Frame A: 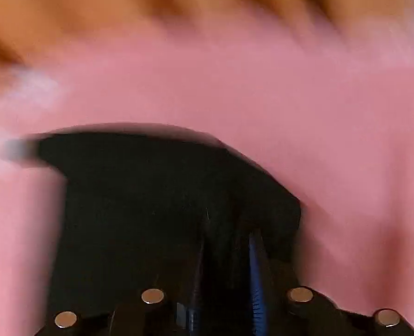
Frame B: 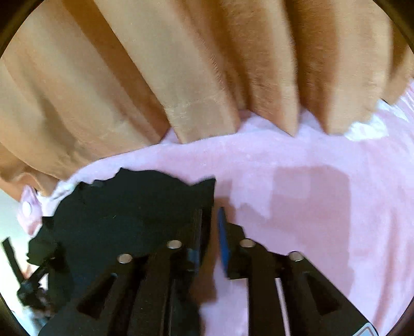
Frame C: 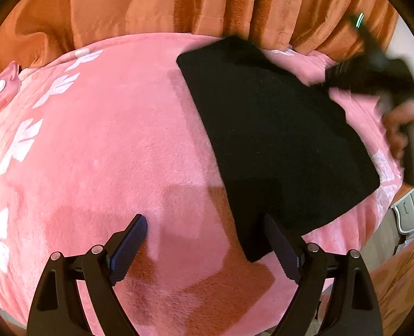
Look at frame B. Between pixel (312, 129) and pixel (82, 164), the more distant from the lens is pixel (82, 164).
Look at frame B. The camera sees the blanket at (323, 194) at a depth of 12.3cm.
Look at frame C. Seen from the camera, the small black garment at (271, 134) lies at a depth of 15.7cm.
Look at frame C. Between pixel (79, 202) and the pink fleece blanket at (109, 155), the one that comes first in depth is pixel (79, 202).
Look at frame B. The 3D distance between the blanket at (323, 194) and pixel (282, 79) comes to 11.8cm.
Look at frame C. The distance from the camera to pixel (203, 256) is 10.5cm.
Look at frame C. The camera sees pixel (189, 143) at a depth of 15.4cm.
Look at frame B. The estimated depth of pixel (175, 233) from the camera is 14.8cm.
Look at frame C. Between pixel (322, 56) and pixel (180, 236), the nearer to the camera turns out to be pixel (180, 236).
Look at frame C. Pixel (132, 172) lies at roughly 13.1cm from the camera.
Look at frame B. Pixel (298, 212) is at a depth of 12.5cm.
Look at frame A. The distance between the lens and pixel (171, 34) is 33.6cm.
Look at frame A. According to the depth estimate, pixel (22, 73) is 40.3cm from the camera.
